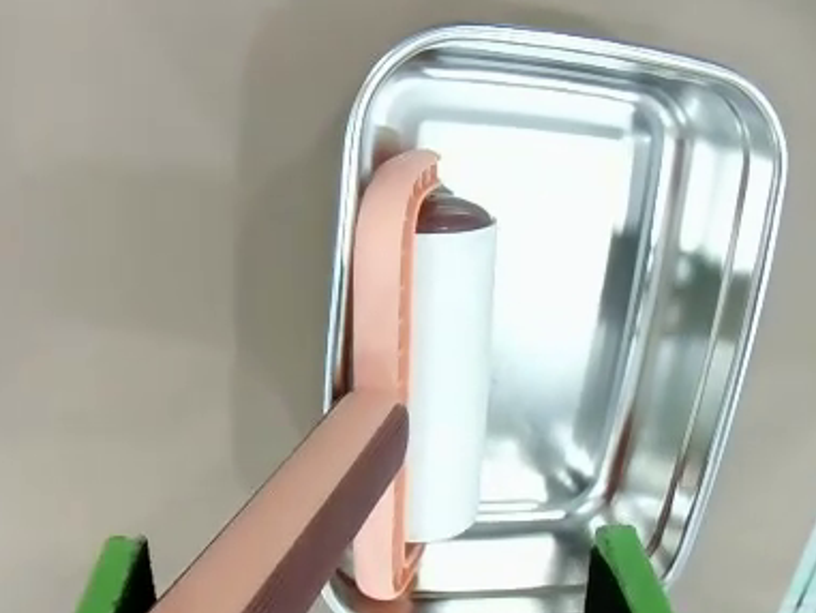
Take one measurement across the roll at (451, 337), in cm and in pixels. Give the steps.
True size ≈ 10.4 cm
Opposite edges: (444, 538), (456, 197)
Apparent size = √((456 − 444)² + (538 − 197)²) = 341 px
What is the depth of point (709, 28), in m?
0.23
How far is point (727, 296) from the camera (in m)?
0.22
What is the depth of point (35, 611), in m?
0.29
